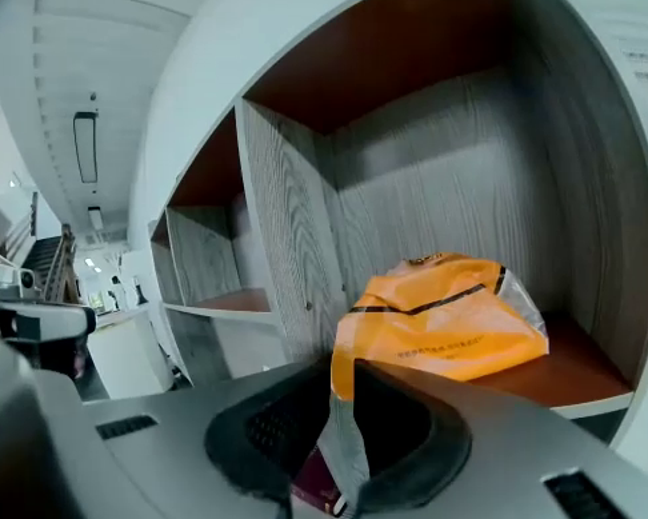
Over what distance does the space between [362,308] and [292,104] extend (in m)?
0.214

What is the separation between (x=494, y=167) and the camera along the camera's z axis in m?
0.148

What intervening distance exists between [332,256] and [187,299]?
1.057ft

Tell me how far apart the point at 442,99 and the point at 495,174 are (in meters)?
0.100

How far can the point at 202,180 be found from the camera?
0.303 metres

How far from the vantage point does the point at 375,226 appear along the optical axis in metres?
0.237

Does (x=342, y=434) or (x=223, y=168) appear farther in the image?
(x=223, y=168)

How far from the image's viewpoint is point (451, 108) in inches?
6.26

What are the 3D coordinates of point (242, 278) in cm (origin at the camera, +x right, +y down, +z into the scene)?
(-19.0, 4.2, 45.1)

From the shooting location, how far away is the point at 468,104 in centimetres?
14.7

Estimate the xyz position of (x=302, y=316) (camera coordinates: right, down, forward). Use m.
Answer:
(-0.021, 0.054, 0.184)

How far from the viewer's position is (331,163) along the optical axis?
258mm

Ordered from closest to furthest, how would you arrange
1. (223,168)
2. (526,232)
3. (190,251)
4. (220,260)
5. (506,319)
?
(506,319), (526,232), (223,168), (190,251), (220,260)

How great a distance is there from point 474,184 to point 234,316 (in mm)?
297

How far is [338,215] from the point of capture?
0.255 meters

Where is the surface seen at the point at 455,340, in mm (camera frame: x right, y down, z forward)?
(88, 55, 113)

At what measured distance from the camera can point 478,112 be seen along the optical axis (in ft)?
0.472

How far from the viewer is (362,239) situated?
25.1 cm

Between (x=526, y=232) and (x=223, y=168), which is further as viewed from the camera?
(x=223, y=168)

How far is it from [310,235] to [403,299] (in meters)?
0.117

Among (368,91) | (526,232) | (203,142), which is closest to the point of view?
(526,232)

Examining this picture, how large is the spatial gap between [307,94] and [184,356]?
766mm
